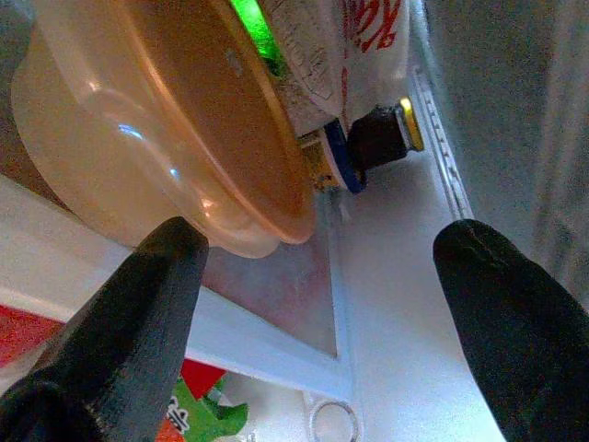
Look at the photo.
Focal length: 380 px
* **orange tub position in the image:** (155,139)
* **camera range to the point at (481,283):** 7.9 cm
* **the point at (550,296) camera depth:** 6.7 cm
